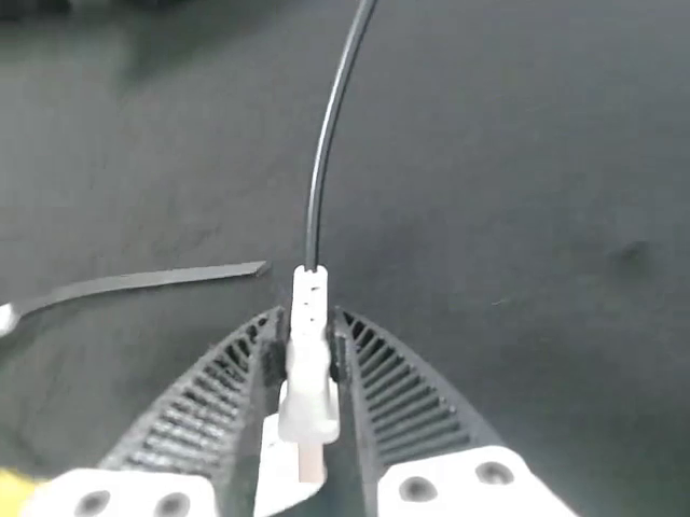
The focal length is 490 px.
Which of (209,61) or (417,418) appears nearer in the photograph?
(417,418)

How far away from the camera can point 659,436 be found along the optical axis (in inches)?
6.76

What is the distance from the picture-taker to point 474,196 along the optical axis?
23.7cm

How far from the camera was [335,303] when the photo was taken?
223 millimetres

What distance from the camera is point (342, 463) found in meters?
0.184

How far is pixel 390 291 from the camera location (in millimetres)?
221

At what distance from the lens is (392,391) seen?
0.096 meters

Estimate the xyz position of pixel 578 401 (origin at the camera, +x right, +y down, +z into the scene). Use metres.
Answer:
(0.089, 0.056, 0.183)

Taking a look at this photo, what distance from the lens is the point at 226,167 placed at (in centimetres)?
28.1

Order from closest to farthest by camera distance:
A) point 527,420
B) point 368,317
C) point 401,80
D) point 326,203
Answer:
point 527,420, point 368,317, point 326,203, point 401,80

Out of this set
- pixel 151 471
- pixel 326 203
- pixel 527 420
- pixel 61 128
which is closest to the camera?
pixel 151 471

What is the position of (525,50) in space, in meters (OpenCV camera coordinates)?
(0.106, -0.115, 0.280)

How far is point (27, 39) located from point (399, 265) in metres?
0.375

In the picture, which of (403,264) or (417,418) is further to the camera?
(403,264)

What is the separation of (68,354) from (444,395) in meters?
0.209

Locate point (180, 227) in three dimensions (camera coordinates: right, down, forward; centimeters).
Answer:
(-8.5, -1.3, 26.4)

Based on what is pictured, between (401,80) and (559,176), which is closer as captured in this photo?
(559,176)

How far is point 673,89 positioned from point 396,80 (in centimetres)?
14.2

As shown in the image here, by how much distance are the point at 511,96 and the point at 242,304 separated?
179 mm

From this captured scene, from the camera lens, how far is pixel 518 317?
20.3 centimetres

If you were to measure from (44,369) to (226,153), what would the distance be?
0.479 feet

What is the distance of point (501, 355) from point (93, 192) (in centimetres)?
24.4

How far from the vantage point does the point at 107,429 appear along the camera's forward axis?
0.702 feet
